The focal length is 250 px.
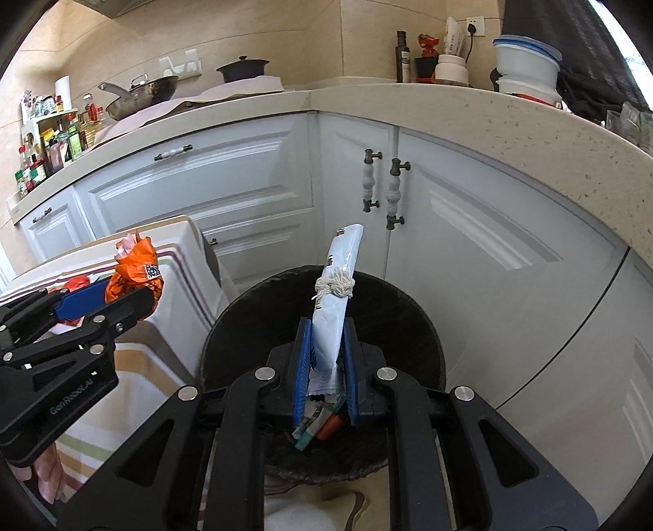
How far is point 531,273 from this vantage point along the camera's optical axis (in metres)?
0.185

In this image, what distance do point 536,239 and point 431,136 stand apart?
7.10 inches

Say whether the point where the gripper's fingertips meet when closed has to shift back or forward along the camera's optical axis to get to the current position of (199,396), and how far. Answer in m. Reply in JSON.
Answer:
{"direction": "back", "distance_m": 0.068}

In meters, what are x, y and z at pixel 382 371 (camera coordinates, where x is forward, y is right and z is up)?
(0.076, 0.018, -0.035)

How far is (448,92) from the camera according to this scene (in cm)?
18.4

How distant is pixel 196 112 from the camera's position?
0.508 metres

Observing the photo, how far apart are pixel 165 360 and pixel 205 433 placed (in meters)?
0.199

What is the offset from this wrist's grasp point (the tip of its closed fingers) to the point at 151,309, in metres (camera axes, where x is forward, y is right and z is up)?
(0.000, -0.112, 0.008)

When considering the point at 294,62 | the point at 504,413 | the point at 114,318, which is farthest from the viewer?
the point at 294,62

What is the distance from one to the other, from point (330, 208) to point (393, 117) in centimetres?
45.9

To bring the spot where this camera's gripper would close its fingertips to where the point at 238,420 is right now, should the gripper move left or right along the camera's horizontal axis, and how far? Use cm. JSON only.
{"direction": "left", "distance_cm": 2.4}

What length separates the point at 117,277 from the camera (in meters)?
0.126

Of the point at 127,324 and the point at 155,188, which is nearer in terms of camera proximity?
the point at 127,324

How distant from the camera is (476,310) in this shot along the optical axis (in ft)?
0.896

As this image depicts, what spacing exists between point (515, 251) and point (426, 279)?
0.176m

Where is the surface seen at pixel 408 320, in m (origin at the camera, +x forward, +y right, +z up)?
(0.304, 0.103, -0.072)

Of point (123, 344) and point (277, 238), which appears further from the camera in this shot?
point (277, 238)

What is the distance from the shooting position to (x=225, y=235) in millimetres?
775

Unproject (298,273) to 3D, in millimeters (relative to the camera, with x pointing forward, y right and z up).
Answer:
(351, -40, -13)

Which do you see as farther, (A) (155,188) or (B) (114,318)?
(A) (155,188)

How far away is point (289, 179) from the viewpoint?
73.7cm

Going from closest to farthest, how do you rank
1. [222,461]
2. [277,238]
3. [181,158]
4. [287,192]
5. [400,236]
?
[222,461], [400,236], [181,158], [287,192], [277,238]

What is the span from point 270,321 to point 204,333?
0.103m

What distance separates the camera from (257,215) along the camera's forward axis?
77.5 centimetres

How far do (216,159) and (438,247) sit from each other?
619 millimetres

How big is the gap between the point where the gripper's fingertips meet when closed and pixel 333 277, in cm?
2.9

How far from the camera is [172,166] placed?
580mm
